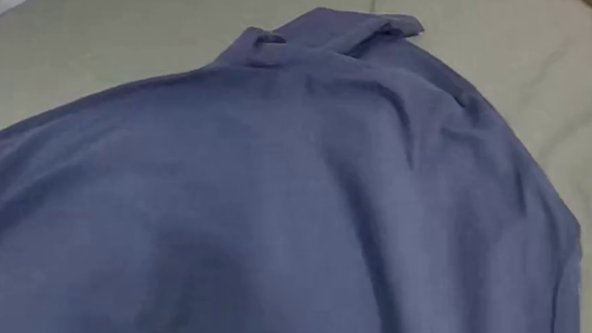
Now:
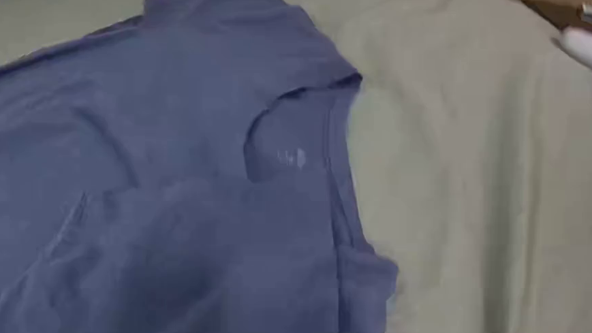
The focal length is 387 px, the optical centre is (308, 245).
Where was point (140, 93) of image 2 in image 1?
[263, 206]
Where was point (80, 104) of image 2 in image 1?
[166, 211]
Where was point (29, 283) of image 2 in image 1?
out of view
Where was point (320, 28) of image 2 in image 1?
[493, 107]
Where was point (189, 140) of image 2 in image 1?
[368, 319]
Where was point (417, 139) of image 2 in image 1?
out of view
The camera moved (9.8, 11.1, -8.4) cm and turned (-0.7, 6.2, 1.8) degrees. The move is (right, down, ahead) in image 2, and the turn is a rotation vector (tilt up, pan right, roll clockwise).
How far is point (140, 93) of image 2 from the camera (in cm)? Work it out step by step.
In image 1: (263, 206)
Lens distortion: too large to triangulate
Estimated depth: about 30.9 cm
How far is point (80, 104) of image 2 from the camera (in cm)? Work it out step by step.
In image 1: (166, 211)
Lens distortion: too large to triangulate
Estimated depth: about 30.7 cm
